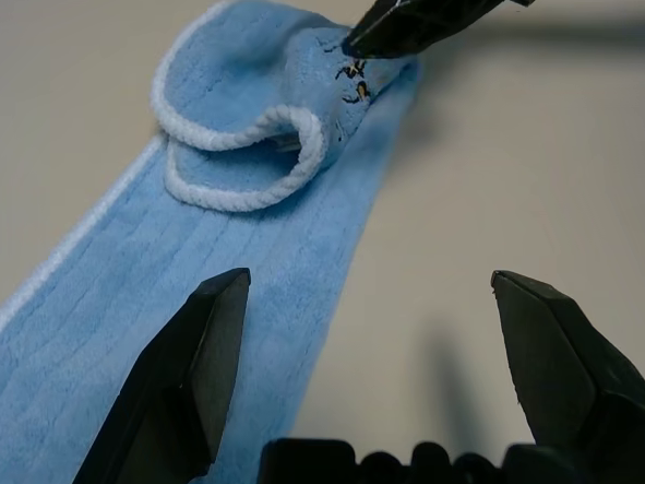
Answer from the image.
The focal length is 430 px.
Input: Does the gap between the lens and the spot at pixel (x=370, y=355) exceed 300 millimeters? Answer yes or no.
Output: No.
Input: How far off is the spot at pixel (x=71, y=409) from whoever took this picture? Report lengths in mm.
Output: Around 148 millimeters.
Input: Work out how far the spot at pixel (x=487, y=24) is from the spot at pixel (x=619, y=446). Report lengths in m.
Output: Around 0.310 meters.
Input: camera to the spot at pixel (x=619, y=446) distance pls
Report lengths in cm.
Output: Around 7.1 centimeters.
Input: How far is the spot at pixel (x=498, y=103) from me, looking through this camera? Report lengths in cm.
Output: Around 25.0 centimeters.
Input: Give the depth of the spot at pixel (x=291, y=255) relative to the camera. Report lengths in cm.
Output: Around 18.0 centimeters.
